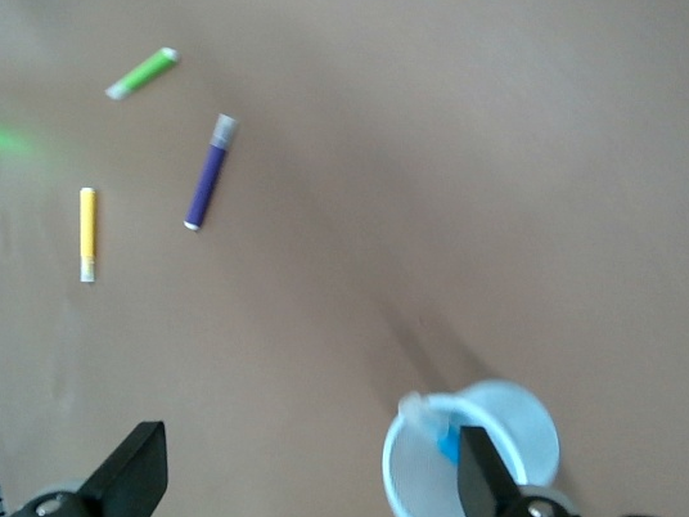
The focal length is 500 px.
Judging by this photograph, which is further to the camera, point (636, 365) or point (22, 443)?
point (22, 443)

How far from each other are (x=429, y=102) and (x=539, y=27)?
9.7 centimetres

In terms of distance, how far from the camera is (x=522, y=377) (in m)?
0.355

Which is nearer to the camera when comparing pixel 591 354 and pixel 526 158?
pixel 591 354

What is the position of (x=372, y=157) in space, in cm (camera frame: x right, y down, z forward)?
(2.5, -9.0, 44.1)

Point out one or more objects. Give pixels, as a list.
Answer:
- blue marker [449, 439]

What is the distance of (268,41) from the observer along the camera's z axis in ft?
1.727

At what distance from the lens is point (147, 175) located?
632 mm

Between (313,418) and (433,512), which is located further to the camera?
(313,418)

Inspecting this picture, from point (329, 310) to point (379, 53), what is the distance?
236mm

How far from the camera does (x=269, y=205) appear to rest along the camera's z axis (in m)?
0.508

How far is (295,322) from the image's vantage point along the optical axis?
0.477 meters

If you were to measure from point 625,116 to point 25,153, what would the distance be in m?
0.889

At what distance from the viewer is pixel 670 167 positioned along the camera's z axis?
31.2 cm

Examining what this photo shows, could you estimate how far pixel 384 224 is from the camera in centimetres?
42.9

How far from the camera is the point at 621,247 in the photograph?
32.5 cm

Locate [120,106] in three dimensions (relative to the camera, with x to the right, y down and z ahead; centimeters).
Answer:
(-30.7, -20.8, 67.8)

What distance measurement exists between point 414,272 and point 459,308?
0.048 meters
